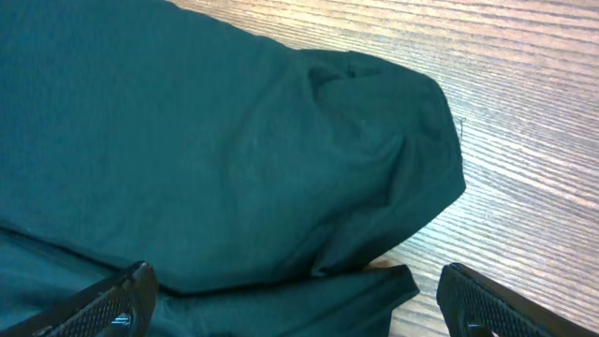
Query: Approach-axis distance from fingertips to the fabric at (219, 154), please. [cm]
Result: 16.8
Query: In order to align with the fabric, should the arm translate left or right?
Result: left
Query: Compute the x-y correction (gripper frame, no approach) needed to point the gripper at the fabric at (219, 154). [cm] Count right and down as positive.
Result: [-6.7, 2.7]
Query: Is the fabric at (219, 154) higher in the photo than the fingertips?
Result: yes
